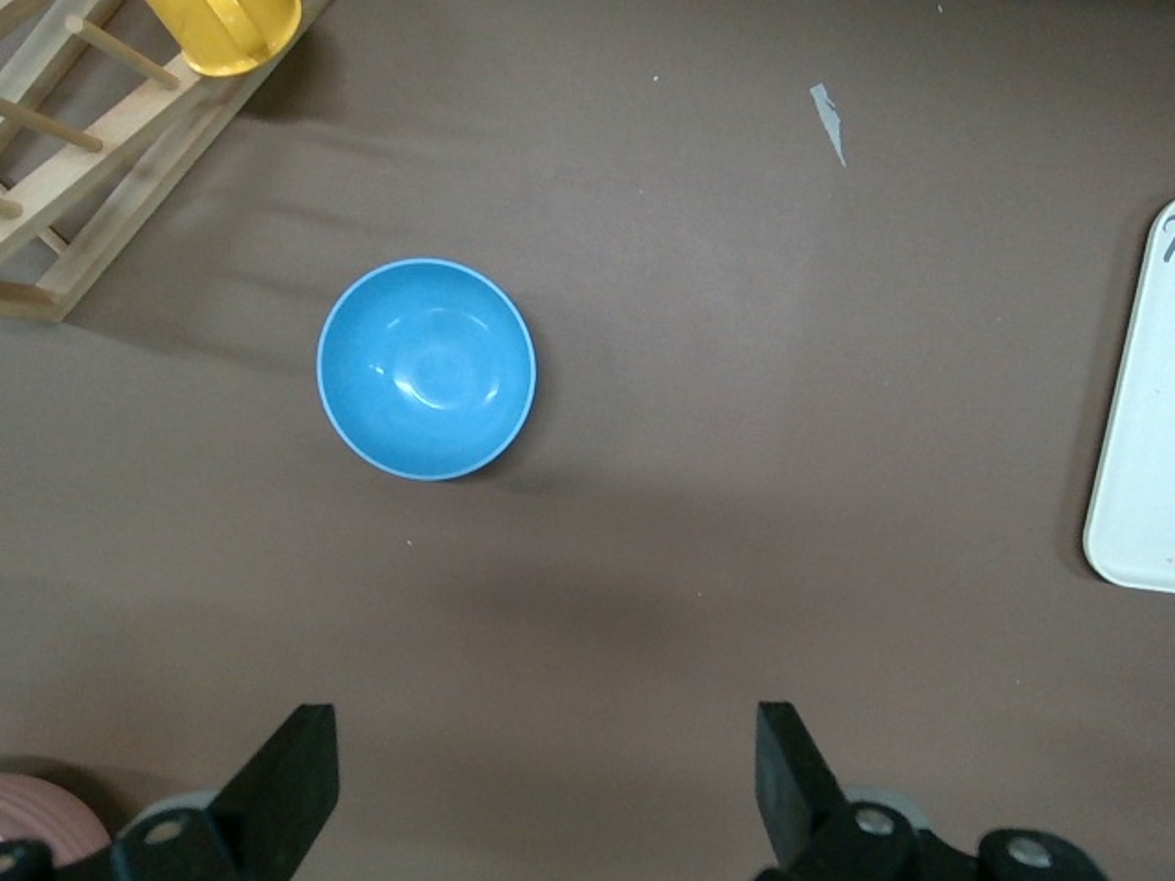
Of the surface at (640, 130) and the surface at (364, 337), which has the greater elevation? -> surface at (364, 337)
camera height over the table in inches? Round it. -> 19
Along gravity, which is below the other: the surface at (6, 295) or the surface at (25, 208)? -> surface at (6, 295)
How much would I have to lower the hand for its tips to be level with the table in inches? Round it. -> 13
